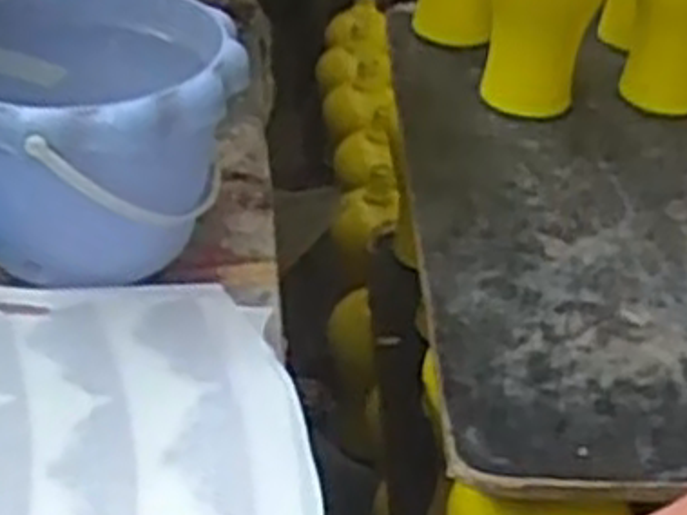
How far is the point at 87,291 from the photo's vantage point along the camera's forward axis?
0.60m

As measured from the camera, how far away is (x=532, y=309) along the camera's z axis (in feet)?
2.53

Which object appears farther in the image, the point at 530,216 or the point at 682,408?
the point at 530,216

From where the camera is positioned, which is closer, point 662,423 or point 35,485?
point 35,485

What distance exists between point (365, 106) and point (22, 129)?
1309 mm

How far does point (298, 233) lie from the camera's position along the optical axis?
3.470 ft

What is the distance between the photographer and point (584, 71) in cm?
118.0

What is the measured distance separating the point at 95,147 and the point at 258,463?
153 millimetres

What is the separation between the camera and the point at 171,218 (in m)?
0.59

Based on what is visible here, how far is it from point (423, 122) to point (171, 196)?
43.5cm

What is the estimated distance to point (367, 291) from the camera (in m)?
1.33

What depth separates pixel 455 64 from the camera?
1091mm

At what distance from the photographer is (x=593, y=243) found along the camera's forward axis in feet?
2.80

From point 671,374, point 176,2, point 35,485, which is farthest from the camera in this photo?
point 671,374

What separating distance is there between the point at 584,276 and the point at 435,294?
10.4 cm

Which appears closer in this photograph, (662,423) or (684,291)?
(662,423)

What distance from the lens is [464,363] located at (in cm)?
72.4

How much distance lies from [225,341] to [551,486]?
0.19 m

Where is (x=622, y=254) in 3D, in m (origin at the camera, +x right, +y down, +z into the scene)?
(0.188, -0.002, 0.845)

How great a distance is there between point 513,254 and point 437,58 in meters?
0.32

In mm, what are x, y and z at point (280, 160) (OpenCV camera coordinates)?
(-114, -175, 2259)

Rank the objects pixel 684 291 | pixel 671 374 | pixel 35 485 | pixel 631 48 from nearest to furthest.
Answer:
pixel 35 485 → pixel 671 374 → pixel 684 291 → pixel 631 48

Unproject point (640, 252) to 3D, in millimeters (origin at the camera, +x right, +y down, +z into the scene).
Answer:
(201, -3, 850)
